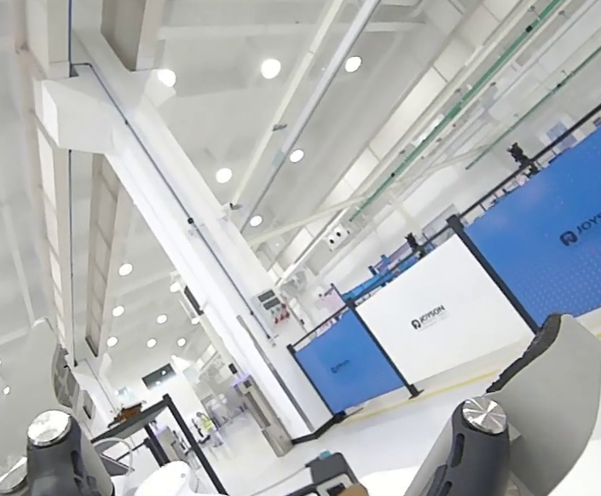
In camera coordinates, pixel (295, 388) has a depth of 12 ft.
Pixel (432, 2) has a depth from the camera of 16 ft.
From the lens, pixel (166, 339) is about 17 ft away.
